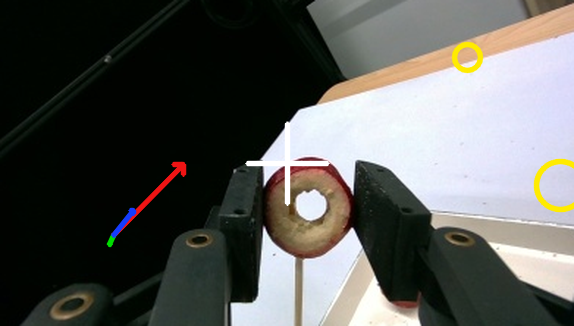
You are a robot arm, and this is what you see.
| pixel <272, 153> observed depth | 57.2 cm. |
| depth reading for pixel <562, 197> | 19.8 cm. |
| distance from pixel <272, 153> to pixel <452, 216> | 38.5 cm. |
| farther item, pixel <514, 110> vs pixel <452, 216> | Pixel <514, 110>. |
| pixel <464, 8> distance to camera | 131.6 cm. |
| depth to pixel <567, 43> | 28.9 cm. |
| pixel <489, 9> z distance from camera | 127.1 cm. |
